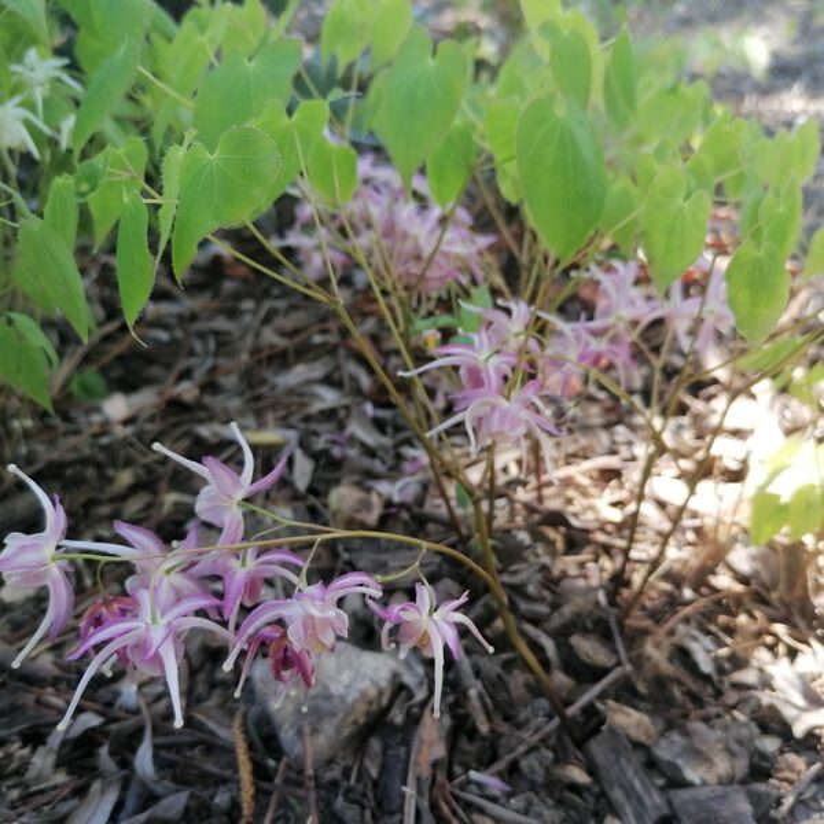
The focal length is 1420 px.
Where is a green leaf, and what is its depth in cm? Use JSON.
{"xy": [561, 175], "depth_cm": 38.6}
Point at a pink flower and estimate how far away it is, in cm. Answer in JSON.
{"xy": [146, 640], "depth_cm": 37.7}
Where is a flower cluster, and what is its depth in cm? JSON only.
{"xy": [569, 352], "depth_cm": 49.6}
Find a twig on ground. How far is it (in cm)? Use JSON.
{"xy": [309, 775], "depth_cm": 46.2}
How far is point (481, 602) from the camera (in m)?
0.528
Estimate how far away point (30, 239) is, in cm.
40.8
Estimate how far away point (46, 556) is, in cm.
37.8
